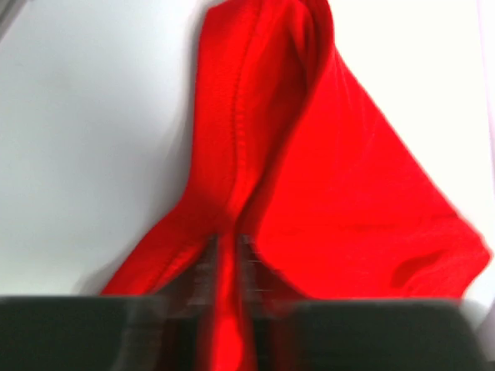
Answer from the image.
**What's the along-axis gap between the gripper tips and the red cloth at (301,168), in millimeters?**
I'd say 42 mm.

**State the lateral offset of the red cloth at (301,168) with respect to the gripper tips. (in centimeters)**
Just about 4.0 cm to the right.

